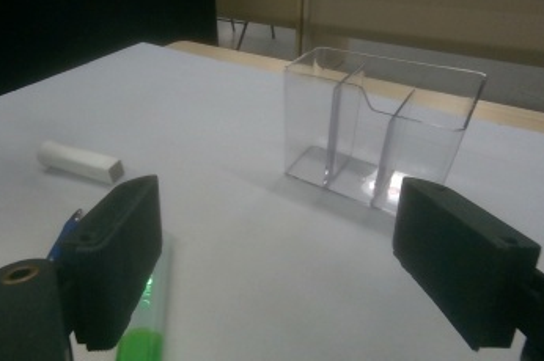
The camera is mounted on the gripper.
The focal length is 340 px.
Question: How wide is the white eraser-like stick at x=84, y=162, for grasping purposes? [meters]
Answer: 0.024

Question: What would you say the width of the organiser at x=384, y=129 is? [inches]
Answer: 4.8

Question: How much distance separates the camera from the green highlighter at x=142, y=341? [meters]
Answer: 0.187

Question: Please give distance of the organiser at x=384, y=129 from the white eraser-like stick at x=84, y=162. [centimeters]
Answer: 26.1

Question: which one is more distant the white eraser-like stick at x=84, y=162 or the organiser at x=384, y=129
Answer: white eraser-like stick

